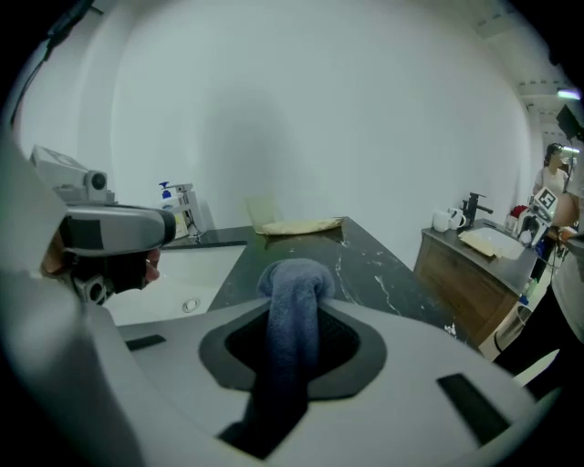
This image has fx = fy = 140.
[request] What's farther from the viewpoint: pixel column 247, row 285 or the cloth at column 295, row 283?
[reply] pixel column 247, row 285
[request] From this vantage point, how far off is pixel column 364, row 284? I need it in centimetres.
[reply] 16.2 centimetres
[request] Pixel column 328, row 322 — depth? I need it in centimetres.
[reply] 7.1 centimetres
[request] Depth to pixel column 236, row 126, please. I need it in centimetres.
[reply] 35.6 centimetres
[request] Say how far the cloth at column 295, row 283 is from pixel column 236, row 126. I need it in centimetres.
[reply] 48.6 centimetres
